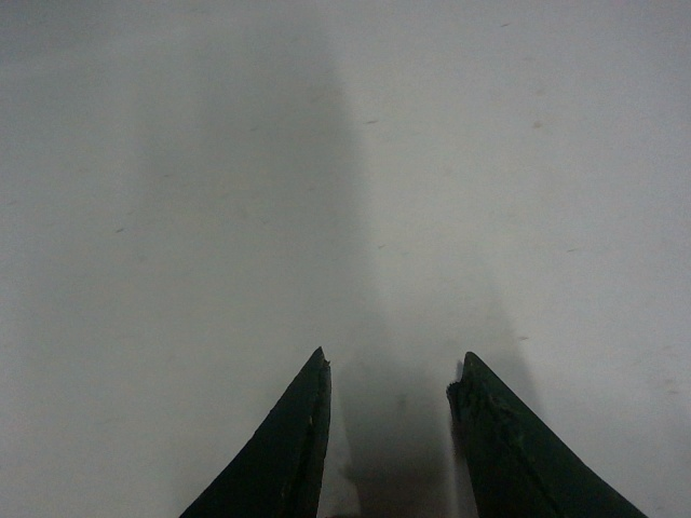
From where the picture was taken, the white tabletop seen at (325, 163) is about 0.131 meters away.
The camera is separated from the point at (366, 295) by 0.114 meters.
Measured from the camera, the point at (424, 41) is 0.147 meters away.
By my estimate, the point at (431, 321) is 0.110 meters from the camera.
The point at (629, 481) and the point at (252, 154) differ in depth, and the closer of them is the point at (629, 481).
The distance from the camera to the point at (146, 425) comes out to 0.107 meters.
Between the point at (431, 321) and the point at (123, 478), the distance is 0.084 meters.
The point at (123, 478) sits 0.103 meters from the camera.
